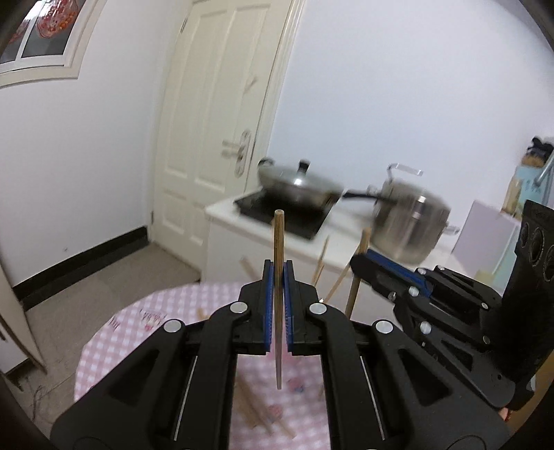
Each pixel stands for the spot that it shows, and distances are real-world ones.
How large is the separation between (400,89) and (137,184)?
1.783 m

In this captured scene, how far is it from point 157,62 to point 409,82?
1.581 meters

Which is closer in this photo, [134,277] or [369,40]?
[369,40]

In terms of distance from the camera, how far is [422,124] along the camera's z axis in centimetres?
74.0

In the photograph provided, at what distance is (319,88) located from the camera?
34.07 inches

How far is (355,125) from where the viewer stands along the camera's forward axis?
2.818 ft

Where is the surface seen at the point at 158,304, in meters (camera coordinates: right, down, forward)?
(-0.241, 0.182, 0.351)

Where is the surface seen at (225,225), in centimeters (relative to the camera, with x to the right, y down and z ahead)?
(-16.2, 3.4, 63.6)

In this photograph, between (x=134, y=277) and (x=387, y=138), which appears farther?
(x=134, y=277)

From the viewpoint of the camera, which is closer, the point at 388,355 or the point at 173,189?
the point at 388,355

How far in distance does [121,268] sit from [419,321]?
167.0 cm

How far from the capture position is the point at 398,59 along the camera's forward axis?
0.681 metres

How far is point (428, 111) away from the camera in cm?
70.8

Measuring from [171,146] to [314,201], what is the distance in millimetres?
1107

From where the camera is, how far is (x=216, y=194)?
1229 mm

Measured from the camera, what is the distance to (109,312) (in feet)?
2.774

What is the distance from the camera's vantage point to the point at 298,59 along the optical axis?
85.1 cm

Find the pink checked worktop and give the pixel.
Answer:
[114,343]
